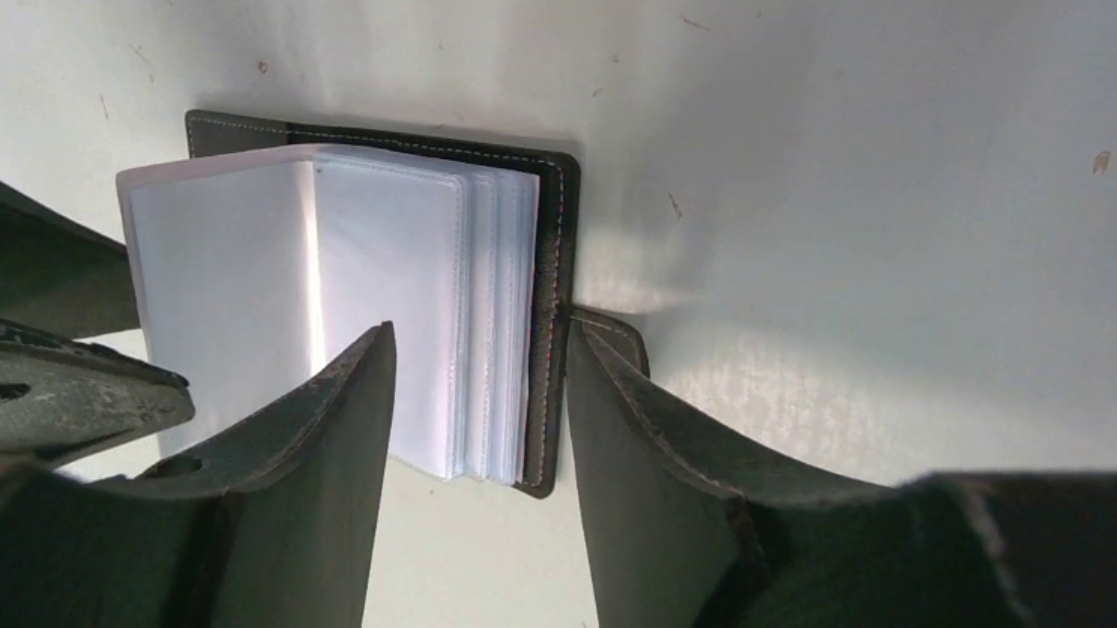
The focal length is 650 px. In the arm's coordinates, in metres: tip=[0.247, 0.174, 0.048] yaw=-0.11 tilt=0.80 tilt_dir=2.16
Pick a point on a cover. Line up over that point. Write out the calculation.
Cover: at (556, 298)
Going straight down, the gripper lands at: (550, 296)
Error right in the image ~ 0.002 m
Error up in the image ~ -0.001 m
Image right, in the arm's axes = (cos(yaw), sin(yaw)) = (cos(-0.11), sin(-0.11)) = (0.994, -0.110)
Image up, in the arm's axes = (-sin(yaw), cos(yaw)) = (0.110, 0.994)
Move = error right * image right + error up * image up = 0.002 * (0.994, -0.110) + (-0.001) * (0.110, 0.994) = (0.002, -0.001) m
Goal = tip + move = (0.247, 0.174) + (0.002, -0.001) = (0.249, 0.173) m
Length of the move = sqrt(0.002**2 + (-0.001)**2) = 0.002 m
Already lined up (within 0.02 m)? 0.002 < 0.02, so yes
